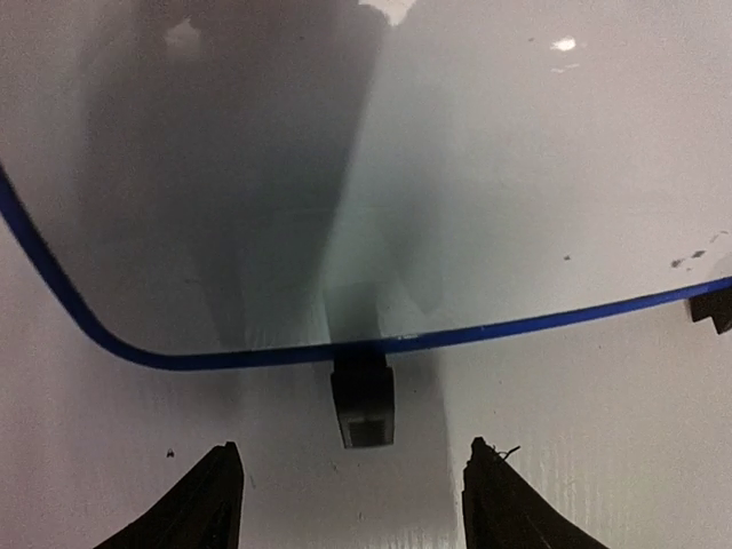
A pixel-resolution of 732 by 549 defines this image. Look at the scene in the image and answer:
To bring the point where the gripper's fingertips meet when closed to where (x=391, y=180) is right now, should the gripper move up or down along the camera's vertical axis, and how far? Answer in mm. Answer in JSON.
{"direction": "up", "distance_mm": 66}

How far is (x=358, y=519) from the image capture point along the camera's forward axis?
0.349 ft

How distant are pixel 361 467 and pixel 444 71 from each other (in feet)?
0.36

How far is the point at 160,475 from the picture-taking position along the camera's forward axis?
0.10 meters

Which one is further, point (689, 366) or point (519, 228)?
point (689, 366)

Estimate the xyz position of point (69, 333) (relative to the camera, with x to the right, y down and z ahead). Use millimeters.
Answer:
(-101, 23, 110)

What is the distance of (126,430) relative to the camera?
0.346 feet

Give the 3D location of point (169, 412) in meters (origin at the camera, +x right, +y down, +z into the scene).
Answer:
(-0.059, 0.046, 0.109)

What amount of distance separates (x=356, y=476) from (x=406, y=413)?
0.084ft

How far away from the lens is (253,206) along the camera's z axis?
0.06m

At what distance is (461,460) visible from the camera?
0.370 feet

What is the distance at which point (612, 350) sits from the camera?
0.12 meters

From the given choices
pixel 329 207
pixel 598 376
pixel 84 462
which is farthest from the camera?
pixel 598 376

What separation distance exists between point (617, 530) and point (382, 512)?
10.3 centimetres

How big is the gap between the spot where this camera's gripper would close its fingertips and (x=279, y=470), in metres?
0.03

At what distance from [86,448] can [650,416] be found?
0.21 metres

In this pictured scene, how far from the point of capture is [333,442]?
11.2 centimetres

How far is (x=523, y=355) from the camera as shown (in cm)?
12.1

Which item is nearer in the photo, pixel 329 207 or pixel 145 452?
pixel 329 207

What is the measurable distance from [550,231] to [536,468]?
89mm

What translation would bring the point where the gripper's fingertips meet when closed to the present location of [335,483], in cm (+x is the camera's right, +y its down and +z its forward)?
(-0.7, 1.5, 1.5)

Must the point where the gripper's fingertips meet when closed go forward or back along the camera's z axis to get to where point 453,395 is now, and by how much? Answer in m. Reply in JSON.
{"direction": "forward", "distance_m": 0.023}

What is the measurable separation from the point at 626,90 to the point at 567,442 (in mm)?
118

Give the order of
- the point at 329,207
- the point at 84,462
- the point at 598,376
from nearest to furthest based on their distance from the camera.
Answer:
the point at 329,207
the point at 84,462
the point at 598,376

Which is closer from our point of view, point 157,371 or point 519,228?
point 519,228

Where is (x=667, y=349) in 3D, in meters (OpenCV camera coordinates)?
(0.132, 0.035, 0.127)

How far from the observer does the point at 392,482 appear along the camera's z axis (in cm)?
11.0
